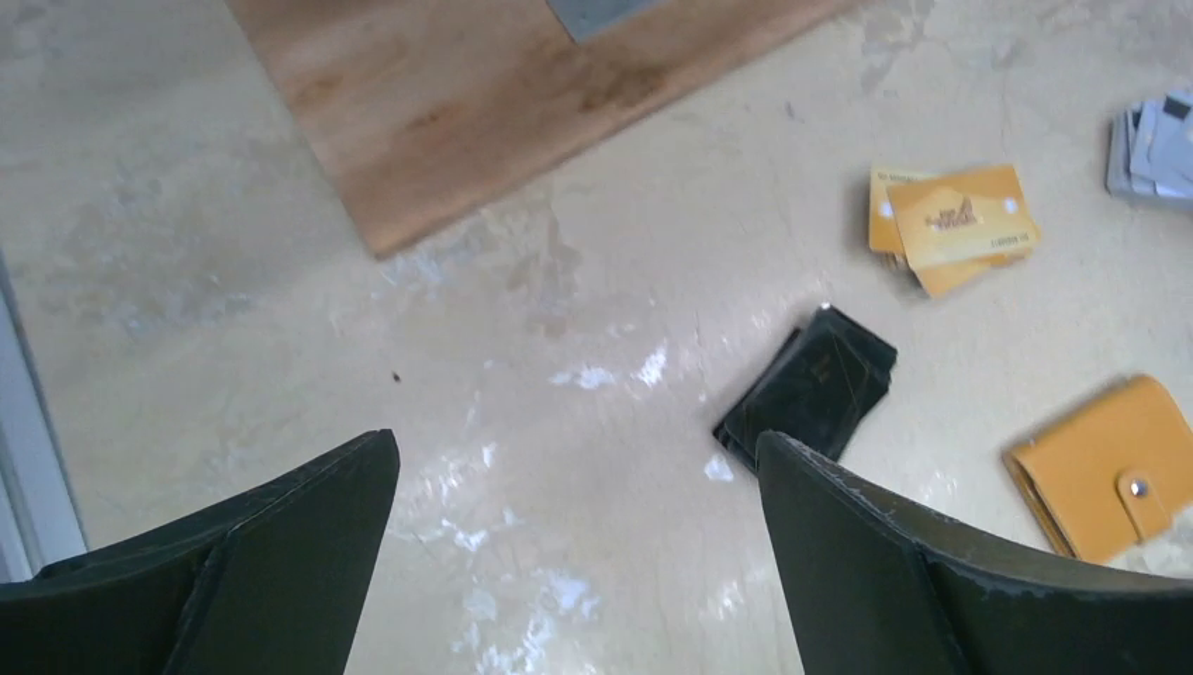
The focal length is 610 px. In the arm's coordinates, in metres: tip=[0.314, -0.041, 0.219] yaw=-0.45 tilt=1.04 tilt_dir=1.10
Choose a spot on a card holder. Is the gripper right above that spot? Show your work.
Card holder: pixel (1103, 470)
Going straight down, the gripper lands at: (574, 455)
Gap right in the image ≈ 0.312 m
Gap up in the image ≈ -0.007 m
Image right, in the arm's axes = (cos(yaw), sin(yaw)) = (cos(-0.45), sin(-0.45)) = (0.900, -0.435)
Image up, in the arm's axes = (-sin(yaw), cos(yaw)) = (0.435, 0.900)
Move = gap right · image right + gap up · image up = 0.312 · (0.900, -0.435) + (-0.007) · (0.435, 0.900) = (0.278, -0.142) m
New position = tip + move = (0.314, -0.041) + (0.278, -0.142) = (0.592, -0.183) m
Length of the move = √(0.278² + (-0.142)²) = 0.312 m
Lined up (within 0.02 m)? 0.312 ≥ 0.02, so no
